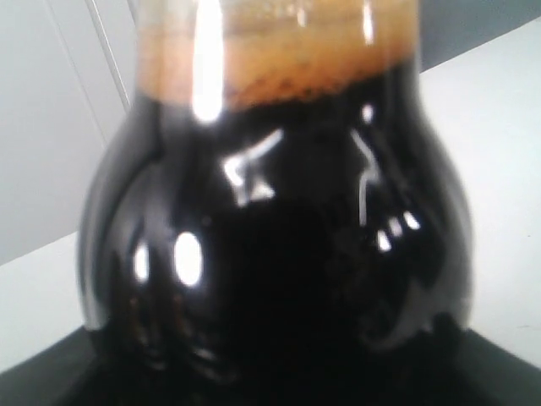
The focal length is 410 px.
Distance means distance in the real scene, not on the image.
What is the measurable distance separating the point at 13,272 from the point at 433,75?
0.56 meters

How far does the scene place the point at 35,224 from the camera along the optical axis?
76.2 centimetres

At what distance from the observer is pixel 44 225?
2.533 feet

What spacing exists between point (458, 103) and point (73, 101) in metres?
0.61

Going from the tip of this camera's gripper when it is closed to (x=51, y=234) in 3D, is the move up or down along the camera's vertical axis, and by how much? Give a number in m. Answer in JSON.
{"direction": "down", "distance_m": 0.062}

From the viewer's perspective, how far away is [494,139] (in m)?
0.42

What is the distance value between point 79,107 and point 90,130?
44 millimetres

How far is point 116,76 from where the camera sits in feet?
2.44

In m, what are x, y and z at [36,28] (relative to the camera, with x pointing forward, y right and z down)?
(0.654, -0.361, -0.242)

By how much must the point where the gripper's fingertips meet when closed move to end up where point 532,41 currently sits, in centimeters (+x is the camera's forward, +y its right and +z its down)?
(52.1, 40.0, -25.0)

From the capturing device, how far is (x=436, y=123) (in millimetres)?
475

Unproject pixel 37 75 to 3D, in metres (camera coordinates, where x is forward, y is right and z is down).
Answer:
(0.678, -0.373, -0.175)

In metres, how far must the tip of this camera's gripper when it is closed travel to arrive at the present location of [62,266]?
0.30

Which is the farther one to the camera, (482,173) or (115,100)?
(115,100)

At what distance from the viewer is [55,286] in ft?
1.10

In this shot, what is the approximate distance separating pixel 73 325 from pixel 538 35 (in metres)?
0.74

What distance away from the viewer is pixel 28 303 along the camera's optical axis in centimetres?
32.4

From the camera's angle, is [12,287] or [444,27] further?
[444,27]

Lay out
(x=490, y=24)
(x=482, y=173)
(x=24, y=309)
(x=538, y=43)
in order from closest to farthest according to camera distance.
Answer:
(x=24, y=309)
(x=482, y=173)
(x=538, y=43)
(x=490, y=24)

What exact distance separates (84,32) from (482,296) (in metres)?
0.69

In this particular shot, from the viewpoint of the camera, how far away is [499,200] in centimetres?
33.9

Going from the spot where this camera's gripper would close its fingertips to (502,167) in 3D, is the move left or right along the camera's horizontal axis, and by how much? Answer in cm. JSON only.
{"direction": "right", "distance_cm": 20.8}

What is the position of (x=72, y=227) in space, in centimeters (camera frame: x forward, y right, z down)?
(80.4, -37.7, 8.3)

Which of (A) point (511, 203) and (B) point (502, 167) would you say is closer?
(A) point (511, 203)

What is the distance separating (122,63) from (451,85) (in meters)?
0.54

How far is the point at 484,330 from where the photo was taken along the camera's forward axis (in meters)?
0.24

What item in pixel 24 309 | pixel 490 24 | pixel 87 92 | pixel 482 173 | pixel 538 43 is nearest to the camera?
pixel 24 309
